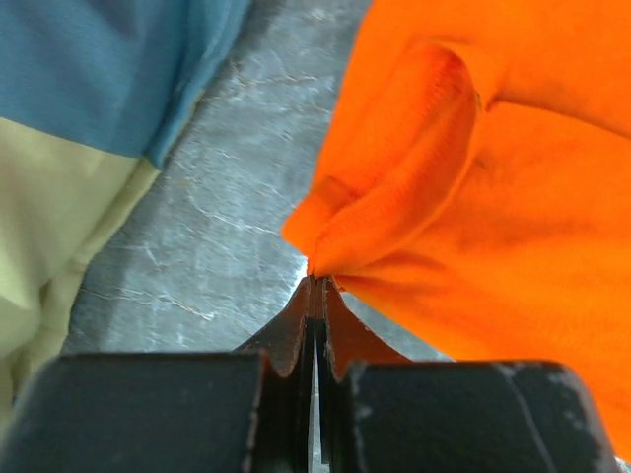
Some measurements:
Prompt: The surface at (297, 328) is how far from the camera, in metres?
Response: It's about 0.092 m away.

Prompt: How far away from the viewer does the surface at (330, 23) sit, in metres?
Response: I'd estimate 0.161 m.

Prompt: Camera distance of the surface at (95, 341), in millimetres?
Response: Depth: 235 mm.

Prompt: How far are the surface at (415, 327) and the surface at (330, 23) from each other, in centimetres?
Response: Best guess: 13.5 cm.

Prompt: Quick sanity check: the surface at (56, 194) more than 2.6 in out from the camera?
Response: Yes

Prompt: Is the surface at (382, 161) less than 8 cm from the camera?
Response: No

